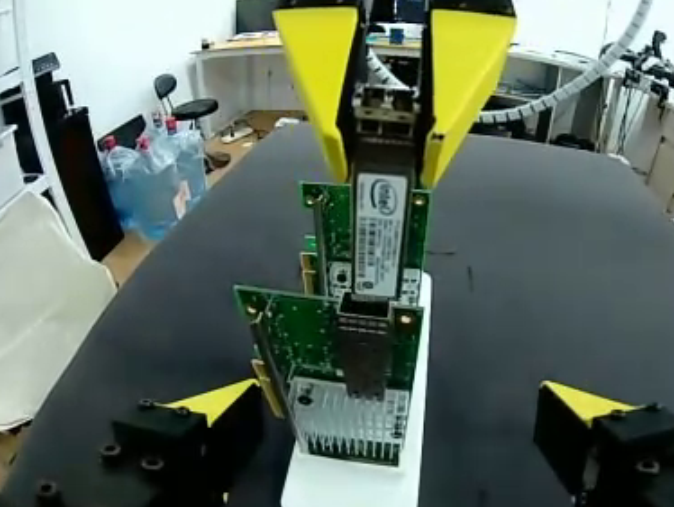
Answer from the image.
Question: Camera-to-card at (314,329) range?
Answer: approx. 13.0 cm

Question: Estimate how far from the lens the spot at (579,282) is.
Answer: approx. 32.7 cm

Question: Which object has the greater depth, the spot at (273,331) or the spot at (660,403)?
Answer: the spot at (660,403)

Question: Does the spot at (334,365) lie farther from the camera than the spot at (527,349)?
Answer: nope

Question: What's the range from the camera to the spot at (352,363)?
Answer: approx. 12.3 cm

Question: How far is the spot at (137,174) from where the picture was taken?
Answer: approx. 159.4 cm

